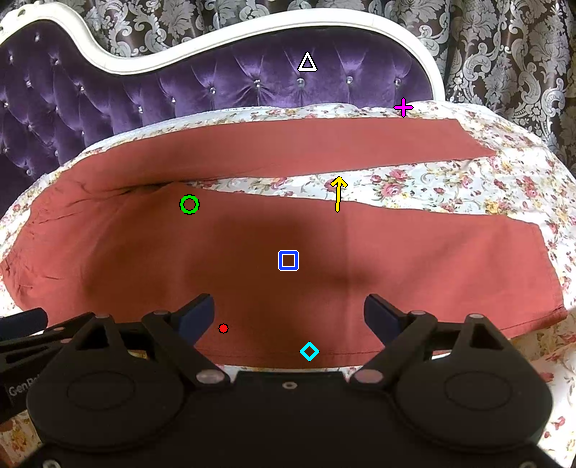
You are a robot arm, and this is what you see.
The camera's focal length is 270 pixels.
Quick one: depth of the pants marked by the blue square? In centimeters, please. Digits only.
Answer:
24.5
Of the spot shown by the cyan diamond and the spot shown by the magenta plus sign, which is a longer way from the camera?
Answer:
spot shown by the magenta plus sign
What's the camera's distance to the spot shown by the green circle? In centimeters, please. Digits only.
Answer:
30.1
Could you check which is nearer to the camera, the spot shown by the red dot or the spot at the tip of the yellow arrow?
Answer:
spot shown by the red dot
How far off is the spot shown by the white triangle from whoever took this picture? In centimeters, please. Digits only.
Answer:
42.7
